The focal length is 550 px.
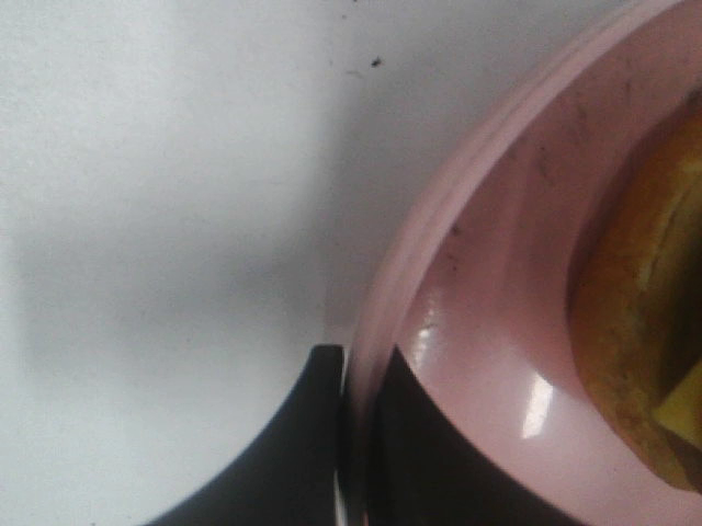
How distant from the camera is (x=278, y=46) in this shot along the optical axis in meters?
0.113

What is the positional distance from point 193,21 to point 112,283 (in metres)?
0.059

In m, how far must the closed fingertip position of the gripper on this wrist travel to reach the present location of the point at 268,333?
0.028

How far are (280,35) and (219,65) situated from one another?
0.014 meters

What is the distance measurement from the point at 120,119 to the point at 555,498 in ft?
0.464

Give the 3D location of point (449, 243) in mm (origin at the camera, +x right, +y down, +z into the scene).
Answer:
(21, 1, 118)

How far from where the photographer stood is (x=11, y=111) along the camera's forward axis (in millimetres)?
107

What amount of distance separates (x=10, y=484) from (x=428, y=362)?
0.107m

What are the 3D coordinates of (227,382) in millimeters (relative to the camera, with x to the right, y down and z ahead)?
(-31, 36, 139)

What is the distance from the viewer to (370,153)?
12.6cm

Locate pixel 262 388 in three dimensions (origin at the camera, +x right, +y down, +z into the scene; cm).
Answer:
(-2.3, 3.8, 14.2)

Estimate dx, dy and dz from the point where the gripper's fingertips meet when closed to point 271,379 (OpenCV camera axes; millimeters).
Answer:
(-21, 4, 21)

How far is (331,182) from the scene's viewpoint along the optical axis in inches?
4.97

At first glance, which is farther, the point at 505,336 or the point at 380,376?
the point at 505,336

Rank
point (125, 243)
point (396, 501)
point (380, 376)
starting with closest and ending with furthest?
point (396, 501)
point (380, 376)
point (125, 243)

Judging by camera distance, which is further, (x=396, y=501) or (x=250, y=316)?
(x=250, y=316)

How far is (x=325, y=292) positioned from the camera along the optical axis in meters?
0.136

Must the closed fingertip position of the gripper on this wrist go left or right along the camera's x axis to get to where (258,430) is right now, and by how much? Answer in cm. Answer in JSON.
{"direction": "left", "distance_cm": 2.5}

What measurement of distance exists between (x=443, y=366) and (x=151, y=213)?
74mm

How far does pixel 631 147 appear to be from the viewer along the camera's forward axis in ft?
0.397

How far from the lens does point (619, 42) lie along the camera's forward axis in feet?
0.377

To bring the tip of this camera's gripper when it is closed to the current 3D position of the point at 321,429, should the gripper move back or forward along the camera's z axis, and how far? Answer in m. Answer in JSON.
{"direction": "back", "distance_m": 0.038}

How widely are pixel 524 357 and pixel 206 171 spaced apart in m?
0.085

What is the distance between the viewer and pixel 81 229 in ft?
0.386

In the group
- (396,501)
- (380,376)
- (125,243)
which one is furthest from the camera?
(125,243)

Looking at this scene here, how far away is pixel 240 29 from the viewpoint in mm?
111
